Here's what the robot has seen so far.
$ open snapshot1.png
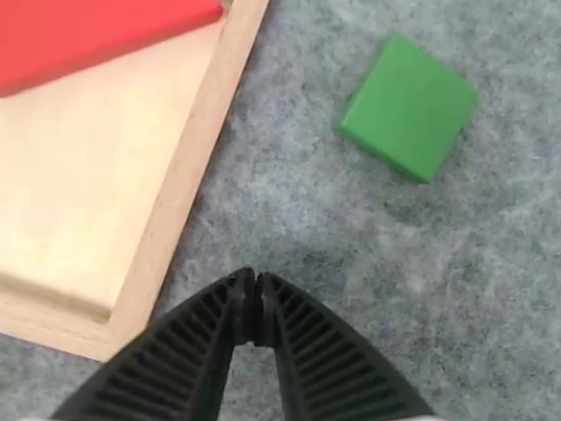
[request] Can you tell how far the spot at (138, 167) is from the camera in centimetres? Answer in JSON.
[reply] {"estimate_cm": 14.0}
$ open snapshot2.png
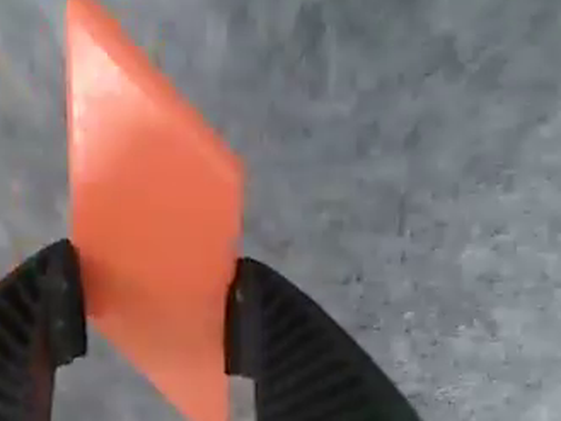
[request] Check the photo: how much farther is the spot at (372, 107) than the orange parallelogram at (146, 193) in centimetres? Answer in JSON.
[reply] {"estimate_cm": 6.1}
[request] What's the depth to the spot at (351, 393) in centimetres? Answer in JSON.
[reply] {"estimate_cm": 10.0}
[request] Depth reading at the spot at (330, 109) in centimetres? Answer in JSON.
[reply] {"estimate_cm": 18.1}
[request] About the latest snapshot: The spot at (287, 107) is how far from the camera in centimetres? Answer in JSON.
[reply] {"estimate_cm": 17.9}
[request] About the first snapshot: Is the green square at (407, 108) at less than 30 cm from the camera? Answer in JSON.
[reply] {"estimate": true}
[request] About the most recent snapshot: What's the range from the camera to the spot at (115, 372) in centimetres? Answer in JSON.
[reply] {"estimate_cm": 19.1}
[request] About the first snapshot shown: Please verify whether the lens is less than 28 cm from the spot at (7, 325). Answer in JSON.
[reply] {"estimate": true}
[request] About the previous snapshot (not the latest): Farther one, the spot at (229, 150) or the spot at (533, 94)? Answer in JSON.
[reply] {"estimate": "spot at (533, 94)"}
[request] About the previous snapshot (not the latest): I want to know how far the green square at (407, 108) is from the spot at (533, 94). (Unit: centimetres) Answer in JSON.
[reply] {"estimate_cm": 5.6}
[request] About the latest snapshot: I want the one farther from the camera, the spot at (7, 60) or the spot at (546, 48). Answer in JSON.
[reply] {"estimate": "spot at (546, 48)"}
